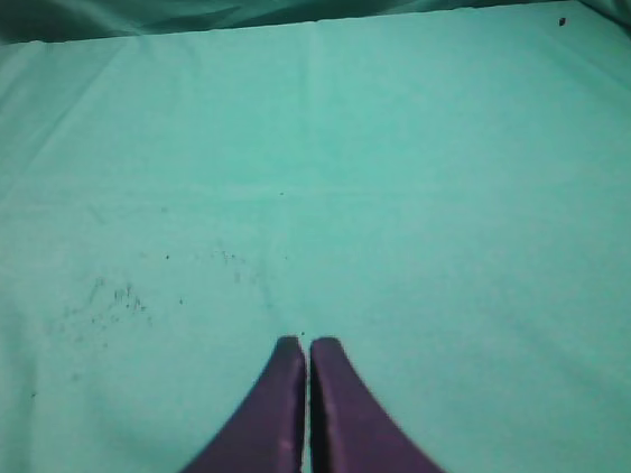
| the point at (623, 348) distance from viewpoint | 27.5 cm |
| depth of the point at (578, 129) | 42.2 cm |
| the point at (46, 271) depth value | 36.1 cm |
